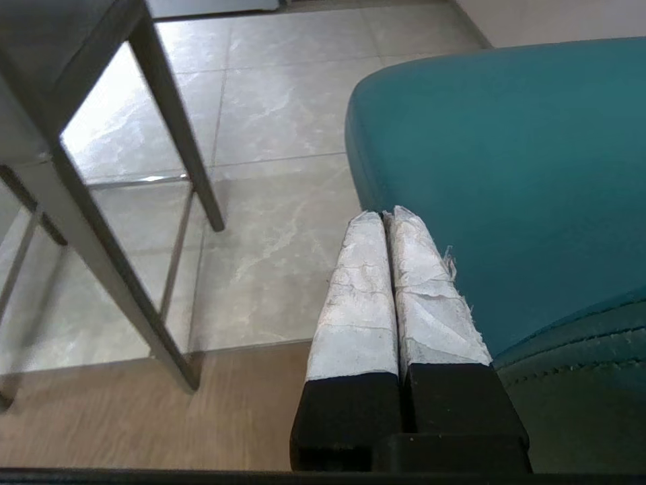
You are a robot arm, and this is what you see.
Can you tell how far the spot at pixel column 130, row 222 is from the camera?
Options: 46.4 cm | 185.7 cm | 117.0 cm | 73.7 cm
117.0 cm
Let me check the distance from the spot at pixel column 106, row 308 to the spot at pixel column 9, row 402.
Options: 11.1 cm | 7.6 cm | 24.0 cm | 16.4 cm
24.0 cm
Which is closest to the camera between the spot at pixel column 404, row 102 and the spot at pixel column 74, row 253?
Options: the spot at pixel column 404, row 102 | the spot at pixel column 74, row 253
the spot at pixel column 404, row 102
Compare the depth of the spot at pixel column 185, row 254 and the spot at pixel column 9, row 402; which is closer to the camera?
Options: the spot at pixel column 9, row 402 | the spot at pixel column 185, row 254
the spot at pixel column 9, row 402
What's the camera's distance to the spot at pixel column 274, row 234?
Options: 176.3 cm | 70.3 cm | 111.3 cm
111.3 cm
